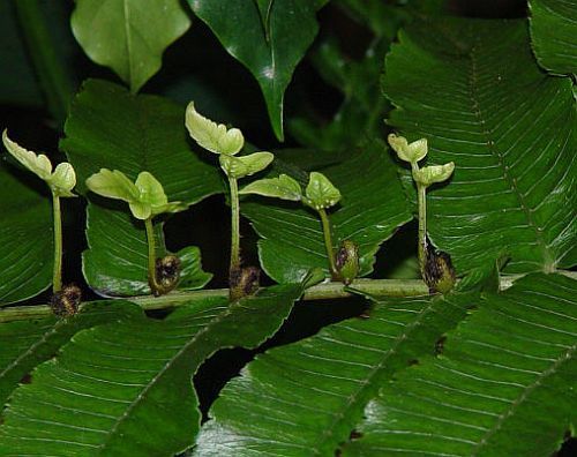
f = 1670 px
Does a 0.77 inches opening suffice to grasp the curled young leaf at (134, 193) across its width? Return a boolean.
true
